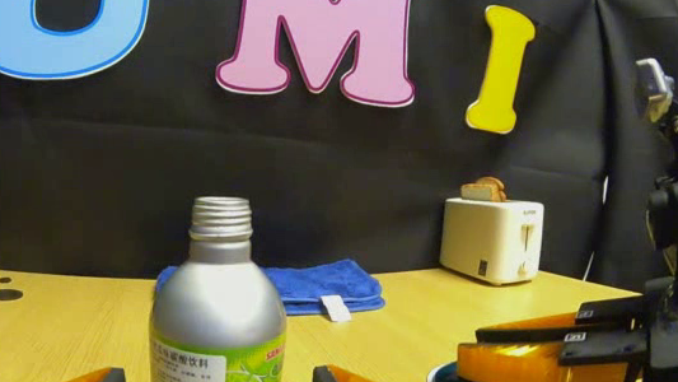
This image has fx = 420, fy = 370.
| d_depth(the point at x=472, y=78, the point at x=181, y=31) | 0.247 meters |
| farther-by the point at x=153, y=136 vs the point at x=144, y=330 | 0.125 meters |
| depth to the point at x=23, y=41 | 0.396 meters |
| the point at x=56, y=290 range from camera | 0.461 meters |
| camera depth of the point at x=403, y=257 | 0.787 meters |
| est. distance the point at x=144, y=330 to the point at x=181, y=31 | 0.472 meters |
